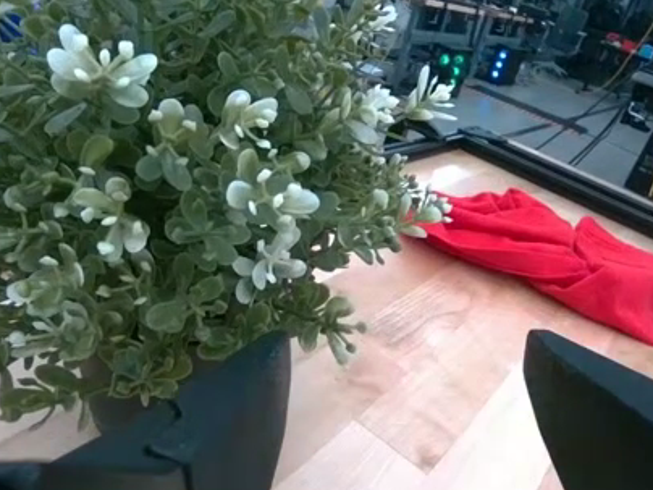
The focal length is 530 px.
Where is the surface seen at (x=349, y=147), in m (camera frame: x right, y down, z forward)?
(0.007, -0.028, 0.154)

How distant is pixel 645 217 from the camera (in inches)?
25.03

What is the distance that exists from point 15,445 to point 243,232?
178mm

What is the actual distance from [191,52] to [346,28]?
0.047m

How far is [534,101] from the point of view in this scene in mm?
3751

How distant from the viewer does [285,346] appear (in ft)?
0.329

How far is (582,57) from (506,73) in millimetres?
547

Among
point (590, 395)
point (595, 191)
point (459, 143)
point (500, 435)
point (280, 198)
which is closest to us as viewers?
point (590, 395)

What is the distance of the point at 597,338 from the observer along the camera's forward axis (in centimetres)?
39.8

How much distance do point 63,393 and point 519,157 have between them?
0.708 meters

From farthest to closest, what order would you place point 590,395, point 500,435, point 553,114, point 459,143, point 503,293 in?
point 553,114, point 459,143, point 503,293, point 500,435, point 590,395

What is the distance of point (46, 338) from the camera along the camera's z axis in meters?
0.125

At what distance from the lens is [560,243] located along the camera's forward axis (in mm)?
496

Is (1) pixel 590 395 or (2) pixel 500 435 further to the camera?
(2) pixel 500 435

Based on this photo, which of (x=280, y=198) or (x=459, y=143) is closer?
(x=280, y=198)

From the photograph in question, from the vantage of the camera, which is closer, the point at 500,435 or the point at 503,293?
the point at 500,435

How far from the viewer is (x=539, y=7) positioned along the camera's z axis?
11.975 feet

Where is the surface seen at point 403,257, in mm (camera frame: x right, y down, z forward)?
(66, 11, 443)

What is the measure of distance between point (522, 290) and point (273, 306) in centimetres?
35.1

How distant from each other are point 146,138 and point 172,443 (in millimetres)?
84

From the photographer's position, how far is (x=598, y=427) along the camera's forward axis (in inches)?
2.94

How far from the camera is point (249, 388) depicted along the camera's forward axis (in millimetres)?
80

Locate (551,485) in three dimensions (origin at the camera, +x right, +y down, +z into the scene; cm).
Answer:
(11.9, 12.8, 26.2)
